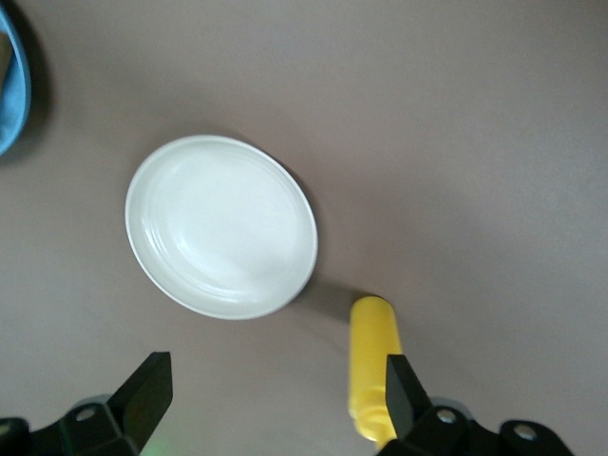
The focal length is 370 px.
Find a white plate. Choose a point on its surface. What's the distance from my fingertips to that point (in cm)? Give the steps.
Where the fingertips would meet: pixel (282, 363), depth: about 16.4 cm
White plate: pixel (222, 228), depth: about 38.8 cm
Ahead = object depth - fingertip depth = 38.8 - 16.4 = 22.4 cm
Right of the fingertips: about -7.7 cm
Down from the fingertips: about -6.1 cm
Distance = sqrt(ahead^2 + right^2 + down^2) = sqrt(22.4^2 + (-7.7)^2 + (-6.1)^2) = 24.5 cm
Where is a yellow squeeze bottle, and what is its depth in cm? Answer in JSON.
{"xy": [374, 336], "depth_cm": 35.0}
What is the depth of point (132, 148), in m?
0.370
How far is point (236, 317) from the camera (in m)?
0.411
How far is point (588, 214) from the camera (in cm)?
35.2
